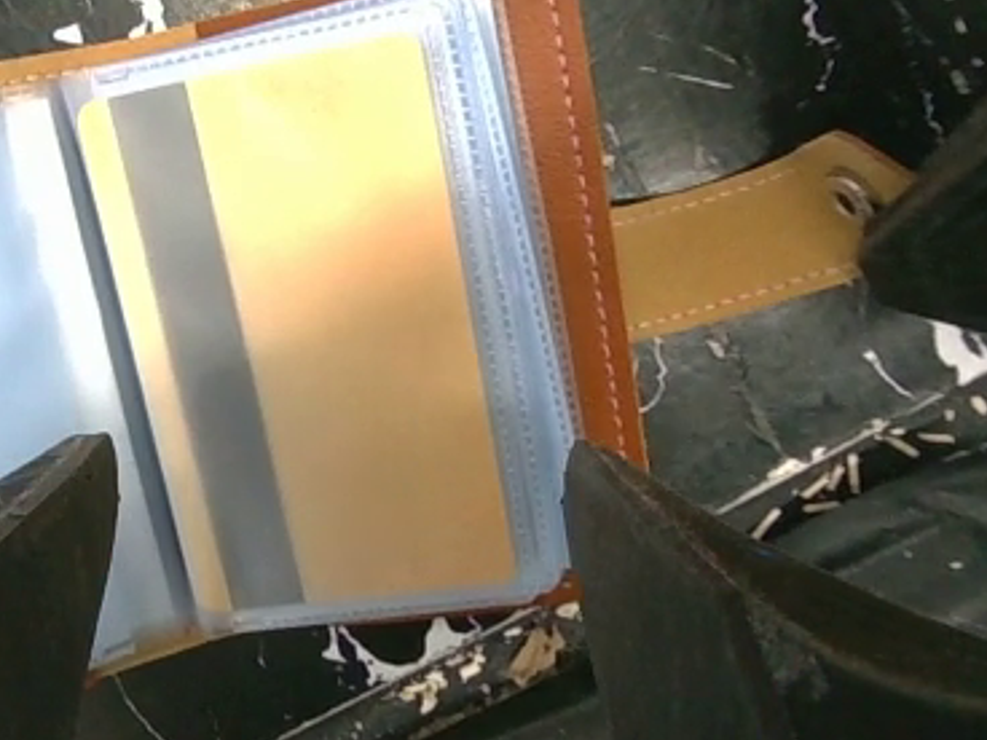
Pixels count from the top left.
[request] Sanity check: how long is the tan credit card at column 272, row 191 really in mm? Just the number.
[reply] 86
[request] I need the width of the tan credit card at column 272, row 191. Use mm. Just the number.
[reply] 53
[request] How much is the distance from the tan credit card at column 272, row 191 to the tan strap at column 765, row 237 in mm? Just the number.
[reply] 77
